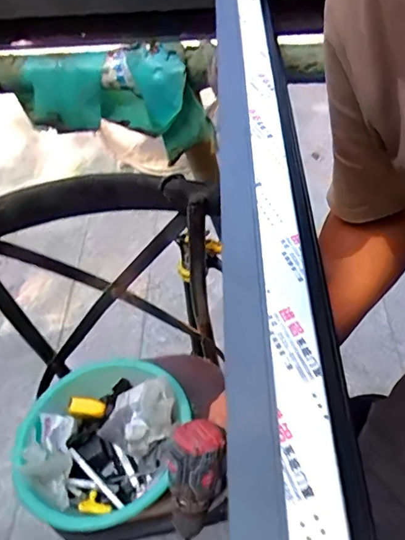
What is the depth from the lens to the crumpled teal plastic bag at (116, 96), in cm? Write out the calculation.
Edges: (15, 91), (206, 86)
True size across the line of sight: about 27.5 cm
Apparent size = sqrt((206 - 15)^2 + (91 - 86)^2) = 191 px
Focal length: about 470 px
Depth = focal length * true size / apparent size = 470 * 27.5 / 191 = 67.7 cm
